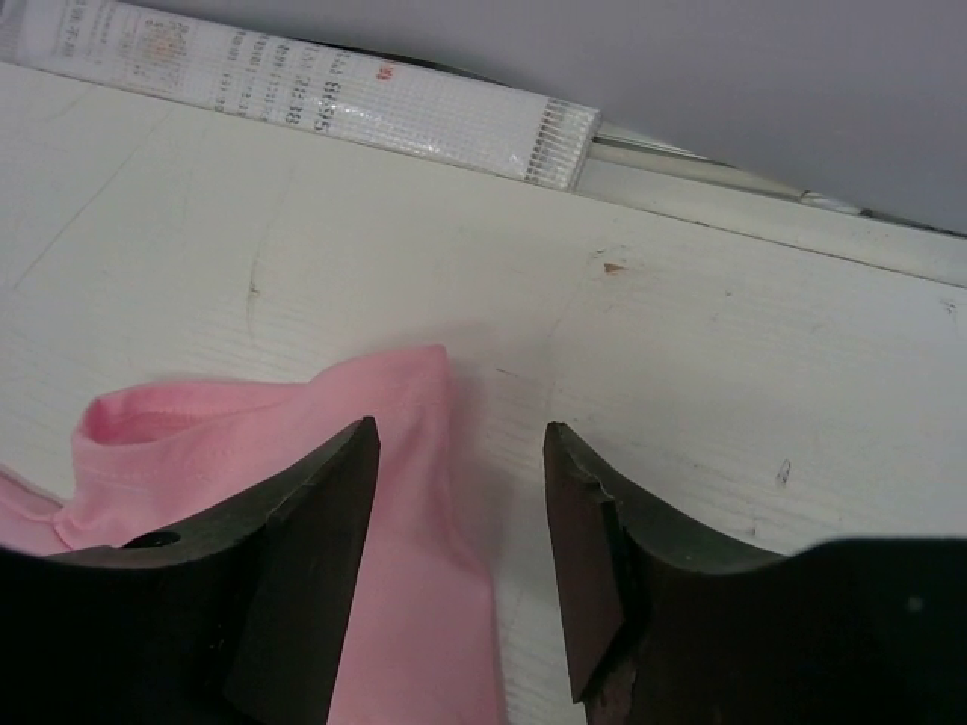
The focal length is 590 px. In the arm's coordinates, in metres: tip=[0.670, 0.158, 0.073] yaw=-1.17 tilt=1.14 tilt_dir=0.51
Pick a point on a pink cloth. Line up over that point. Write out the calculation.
Pink cloth: pixel (166, 449)
Where the gripper would land: (495, 454)
Error right in the image ≈ -0.117 m
Error up in the image ≈ 0.003 m
Image right, in the arm's axes = (cos(yaw), sin(yaw)) = (cos(-1.17), sin(-1.17)) = (0.390, -0.921)
Image up, in the arm's axes = (-sin(yaw), cos(yaw)) = (0.921, 0.390)
Move = error right · image right + error up · image up = -0.117 · (0.390, -0.921) + 0.003 · (0.921, 0.390) = (-0.043, 0.109) m
New position = tip + move = (0.670, 0.158) + (-0.043, 0.109) = (0.627, 0.267) m
Distance to move = √((-0.043)² + 0.109²) = 0.117 m
Lined up before moving (within 0.02 m)? 0.117 ≥ 0.02, so no
